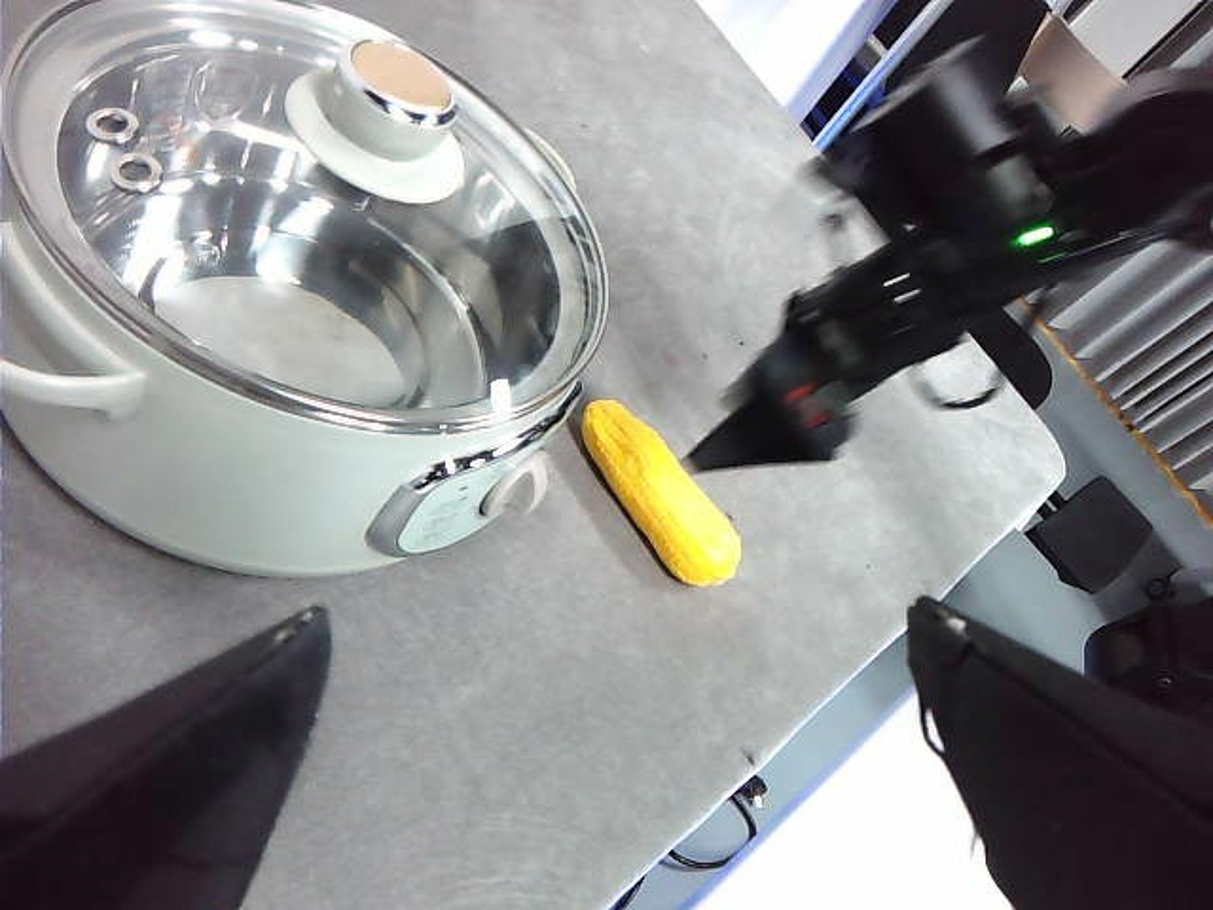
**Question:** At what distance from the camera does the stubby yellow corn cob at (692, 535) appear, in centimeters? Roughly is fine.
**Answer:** 50cm.

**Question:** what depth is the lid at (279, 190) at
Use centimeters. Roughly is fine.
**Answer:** 43cm.

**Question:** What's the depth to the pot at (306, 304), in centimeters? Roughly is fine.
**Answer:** 46cm.

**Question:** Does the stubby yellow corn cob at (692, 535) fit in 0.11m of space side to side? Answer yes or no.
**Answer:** Yes.

